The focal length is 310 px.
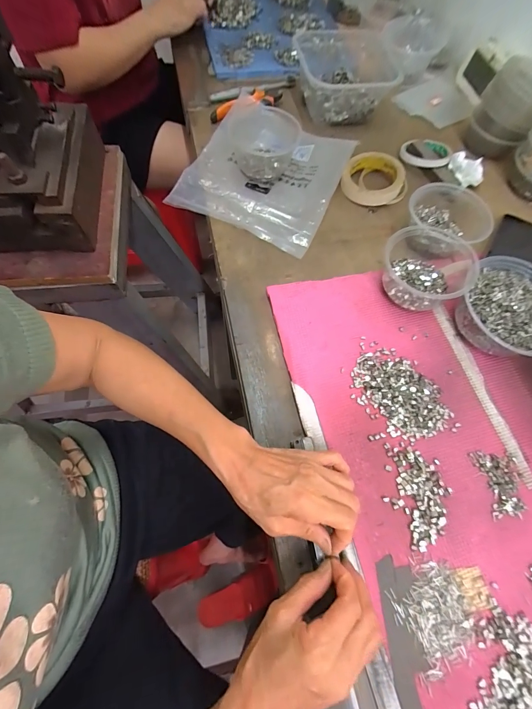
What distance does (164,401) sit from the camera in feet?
1.03

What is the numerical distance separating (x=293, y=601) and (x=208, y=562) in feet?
2.24

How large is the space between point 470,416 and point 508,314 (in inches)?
5.03

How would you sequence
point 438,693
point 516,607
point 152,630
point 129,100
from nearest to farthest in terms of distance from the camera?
point 438,693 < point 516,607 < point 152,630 < point 129,100

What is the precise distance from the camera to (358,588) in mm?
261

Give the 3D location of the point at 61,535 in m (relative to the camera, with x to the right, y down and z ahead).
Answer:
(-0.170, 0.151, 0.260)

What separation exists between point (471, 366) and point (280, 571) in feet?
1.10

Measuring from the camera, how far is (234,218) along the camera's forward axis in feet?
1.60

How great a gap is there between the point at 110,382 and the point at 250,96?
57.3cm

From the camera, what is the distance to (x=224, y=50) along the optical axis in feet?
2.04

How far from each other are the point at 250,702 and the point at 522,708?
24.4cm

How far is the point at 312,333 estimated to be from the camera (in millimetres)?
410

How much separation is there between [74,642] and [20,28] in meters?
0.94

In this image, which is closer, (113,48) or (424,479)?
(424,479)

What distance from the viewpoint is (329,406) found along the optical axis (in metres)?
0.37

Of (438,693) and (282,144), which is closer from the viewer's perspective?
(438,693)

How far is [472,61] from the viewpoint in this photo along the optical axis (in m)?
0.62

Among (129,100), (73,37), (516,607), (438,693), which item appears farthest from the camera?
(129,100)

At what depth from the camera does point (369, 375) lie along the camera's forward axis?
386 millimetres

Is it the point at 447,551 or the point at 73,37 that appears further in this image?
the point at 73,37

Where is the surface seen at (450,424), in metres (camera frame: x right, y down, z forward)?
(0.218, 0.083, 0.371)

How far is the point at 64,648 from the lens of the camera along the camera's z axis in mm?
324

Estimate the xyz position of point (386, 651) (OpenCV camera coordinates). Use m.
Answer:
(0.110, 0.272, 0.286)
